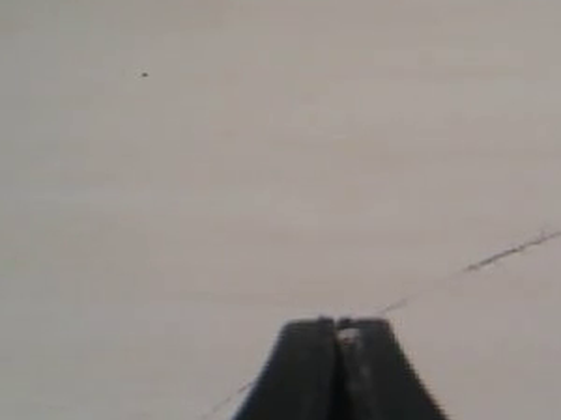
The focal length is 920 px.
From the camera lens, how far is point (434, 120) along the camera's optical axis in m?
0.453

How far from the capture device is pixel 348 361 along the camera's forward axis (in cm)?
10.3

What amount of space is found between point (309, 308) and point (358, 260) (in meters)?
0.033

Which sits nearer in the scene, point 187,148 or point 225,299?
point 225,299

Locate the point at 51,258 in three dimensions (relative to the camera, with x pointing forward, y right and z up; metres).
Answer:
(0.410, -0.099, -0.021)

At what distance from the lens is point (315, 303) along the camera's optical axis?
0.368 m

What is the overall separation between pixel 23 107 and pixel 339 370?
0.443 metres

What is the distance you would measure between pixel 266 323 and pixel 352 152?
0.114 metres

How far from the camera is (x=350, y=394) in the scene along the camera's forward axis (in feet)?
0.316

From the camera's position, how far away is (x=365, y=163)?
0.434 m

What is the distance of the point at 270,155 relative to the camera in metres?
0.449

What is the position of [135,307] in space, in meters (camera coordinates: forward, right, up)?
(0.380, -0.058, -0.039)

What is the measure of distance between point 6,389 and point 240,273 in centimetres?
9.9

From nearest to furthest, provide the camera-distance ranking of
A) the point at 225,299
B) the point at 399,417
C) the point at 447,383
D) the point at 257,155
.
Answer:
the point at 399,417, the point at 447,383, the point at 225,299, the point at 257,155

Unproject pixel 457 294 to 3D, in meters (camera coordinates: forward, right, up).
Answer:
(0.360, 0.069, -0.033)

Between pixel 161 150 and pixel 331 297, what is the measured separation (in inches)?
5.48

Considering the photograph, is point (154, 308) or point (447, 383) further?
point (154, 308)

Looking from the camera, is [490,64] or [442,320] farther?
[490,64]

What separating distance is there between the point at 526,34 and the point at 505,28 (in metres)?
0.014

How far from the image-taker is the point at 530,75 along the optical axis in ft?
1.559

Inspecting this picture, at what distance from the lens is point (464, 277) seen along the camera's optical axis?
36.7cm

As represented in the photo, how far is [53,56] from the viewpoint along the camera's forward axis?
552 millimetres

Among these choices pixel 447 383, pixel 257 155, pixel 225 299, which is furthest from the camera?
pixel 257 155
